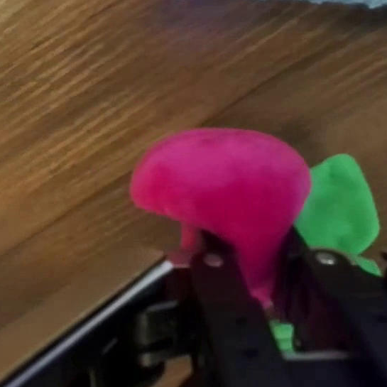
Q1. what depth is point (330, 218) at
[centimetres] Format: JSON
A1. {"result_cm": 17.6}

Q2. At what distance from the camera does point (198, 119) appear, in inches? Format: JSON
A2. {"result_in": 7.4}

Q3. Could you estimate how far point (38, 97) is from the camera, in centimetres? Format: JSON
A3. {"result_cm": 18.2}

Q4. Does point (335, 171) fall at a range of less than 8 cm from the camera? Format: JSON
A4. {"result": false}

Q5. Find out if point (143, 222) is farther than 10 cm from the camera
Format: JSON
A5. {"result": true}

